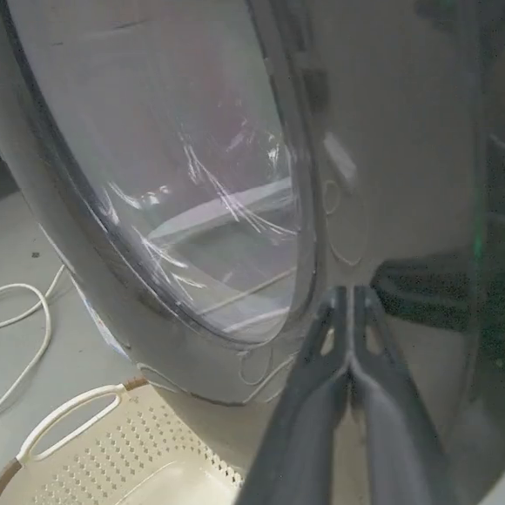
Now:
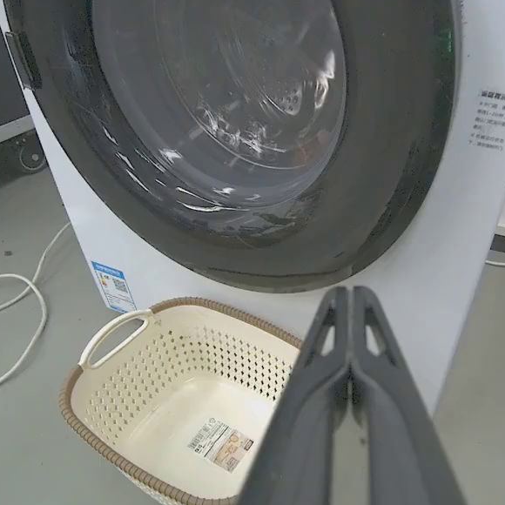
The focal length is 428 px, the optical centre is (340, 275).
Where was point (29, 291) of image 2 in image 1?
[38, 307]
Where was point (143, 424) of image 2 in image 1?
out of view
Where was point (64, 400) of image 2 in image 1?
out of view
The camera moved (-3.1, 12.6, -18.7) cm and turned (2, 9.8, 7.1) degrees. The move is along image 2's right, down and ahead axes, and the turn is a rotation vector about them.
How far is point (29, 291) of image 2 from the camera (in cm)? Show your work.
Same point in image 1: (38, 307)
Lens distortion: too large to triangulate
Estimated depth ≈ 86.3 cm
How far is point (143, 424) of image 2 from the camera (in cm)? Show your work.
Same point in image 1: out of view, so can't triangulate
Estimated depth ≈ 63.1 cm
